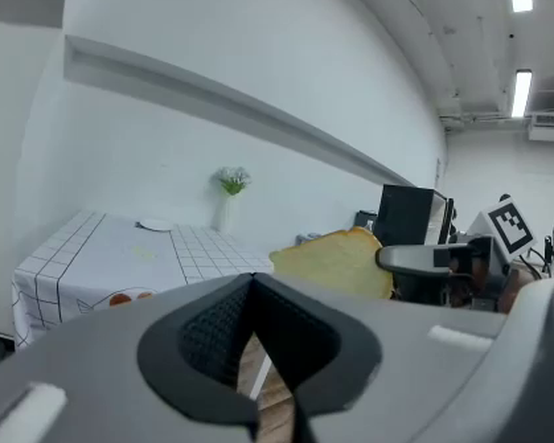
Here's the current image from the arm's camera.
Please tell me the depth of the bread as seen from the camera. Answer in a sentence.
I'd estimate 0.24 m.
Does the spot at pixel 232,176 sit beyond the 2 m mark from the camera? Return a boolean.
False
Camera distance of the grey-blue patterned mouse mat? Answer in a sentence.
No grey-blue patterned mouse mat in view, so I can't say.
